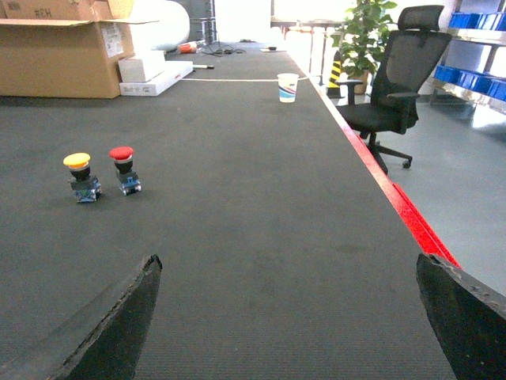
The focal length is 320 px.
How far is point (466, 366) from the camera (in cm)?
8.1
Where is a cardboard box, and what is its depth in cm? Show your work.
Position in the image: (137, 69)
Edge pixels: (140, 55), (145, 81)
Span in pixels = sqrt((145 - 140)**2 + (81 - 55)**2) = 26 px
True span ~ 9.4 cm
Distance from the camera = focal length * true span / span in pixels = 320 * 9.4 / 26 = 115.7 cm
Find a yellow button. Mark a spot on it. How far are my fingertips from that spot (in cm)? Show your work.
Where the fingertips would meet: at (286, 269), depth ~ 10.1 cm
Yellow button: at (77, 160), depth ~ 50.7 cm
Forward = object depth - fingertip depth = 50.7 - 10.1 = 40.6 cm
Right of the fingertips ~ -29.7 cm
Down from the fingertips ~ -8.2 cm
Straight-line distance = sqrt(forward**2 + right**2 + down**2) = sqrt(40.6**2 + (-29.7)**2 + (-8.2)**2) = 51.0 cm
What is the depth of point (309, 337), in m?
0.33
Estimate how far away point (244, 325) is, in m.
0.34
